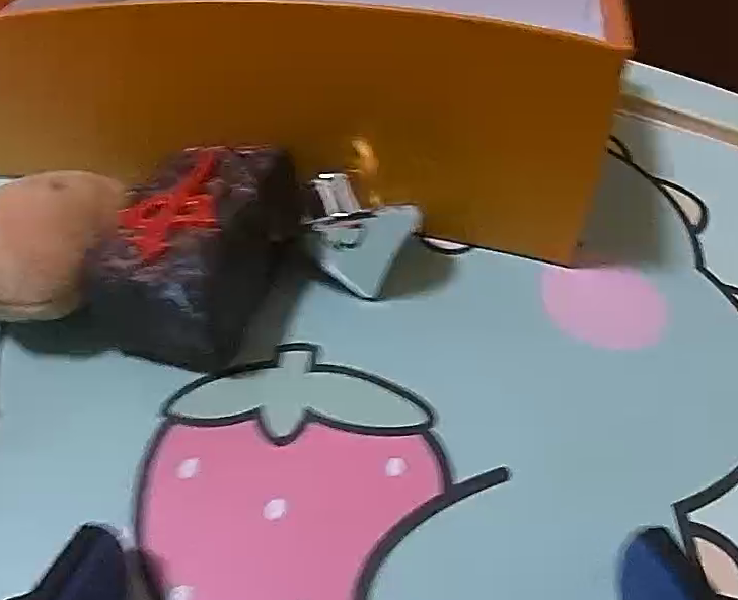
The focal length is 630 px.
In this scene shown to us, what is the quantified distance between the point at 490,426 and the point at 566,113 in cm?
7.4

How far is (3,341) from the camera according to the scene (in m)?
0.15

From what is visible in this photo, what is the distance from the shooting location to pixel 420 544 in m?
0.12

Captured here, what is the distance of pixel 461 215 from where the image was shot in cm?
16.4

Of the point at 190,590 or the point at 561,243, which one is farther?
the point at 561,243

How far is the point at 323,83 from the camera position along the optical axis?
5.70 inches

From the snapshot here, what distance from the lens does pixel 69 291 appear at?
132 mm

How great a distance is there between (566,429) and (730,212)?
0.381 feet

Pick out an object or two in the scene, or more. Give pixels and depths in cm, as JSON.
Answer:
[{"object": "silver binder clip", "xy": [364, 244], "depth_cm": 15.0}]

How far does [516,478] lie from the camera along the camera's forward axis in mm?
125

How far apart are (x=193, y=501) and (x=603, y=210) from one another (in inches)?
5.80

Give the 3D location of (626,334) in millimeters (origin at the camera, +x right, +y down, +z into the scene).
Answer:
(67, 8, 152)

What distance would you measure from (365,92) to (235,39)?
0.04 m

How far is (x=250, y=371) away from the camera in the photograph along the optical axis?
144 mm

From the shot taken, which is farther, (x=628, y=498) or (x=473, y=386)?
(x=473, y=386)

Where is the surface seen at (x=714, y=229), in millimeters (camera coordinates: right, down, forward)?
(113, -25, 182)

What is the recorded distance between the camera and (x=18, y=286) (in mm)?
128

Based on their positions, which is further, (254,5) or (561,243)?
(561,243)
